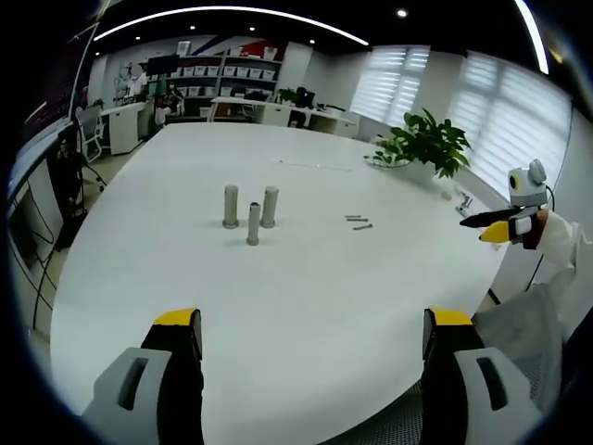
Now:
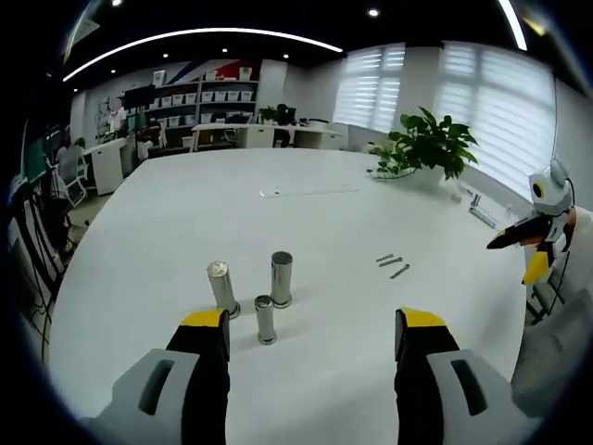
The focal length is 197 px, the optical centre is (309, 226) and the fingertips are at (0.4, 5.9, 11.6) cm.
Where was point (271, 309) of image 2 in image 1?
[259, 222]
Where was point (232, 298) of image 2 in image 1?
[235, 217]
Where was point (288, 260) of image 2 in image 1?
[276, 192]
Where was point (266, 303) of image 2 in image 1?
[256, 208]
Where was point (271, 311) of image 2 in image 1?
[259, 224]
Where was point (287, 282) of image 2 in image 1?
[273, 209]
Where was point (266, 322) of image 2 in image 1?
[253, 225]
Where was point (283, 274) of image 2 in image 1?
[270, 203]
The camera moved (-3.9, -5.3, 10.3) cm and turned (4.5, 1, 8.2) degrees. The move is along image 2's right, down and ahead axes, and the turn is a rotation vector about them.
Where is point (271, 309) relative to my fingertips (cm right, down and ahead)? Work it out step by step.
In image 1: (259, 222)
Lens distortion: too large to triangulate
Depth by eye ~ 14.0 cm
Right of the camera ~ -2.9 cm
Down from the camera ~ 6.4 cm
From the fingertips = (right, down, depth) - fingertips = (-2.9, 6.4, 14.0) - (0.4, 5.9, 11.6) = (-3.3, 0.5, 2.4) cm
If I closed now, would that point be between the fingertips? no
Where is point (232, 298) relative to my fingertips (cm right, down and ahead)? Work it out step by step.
In image 1: (235, 217)
Lens distortion: too large to triangulate
Depth by eye ~ 17.2 cm
Right of the camera ~ -7.5 cm
Down from the camera ~ 7.0 cm
From the fingertips = (right, down, depth) - fingertips = (-7.5, 7.0, 17.2) - (0.4, 5.9, 11.6) = (-7.9, 1.1, 5.6) cm
If I closed now, would that point be between the fingertips? no
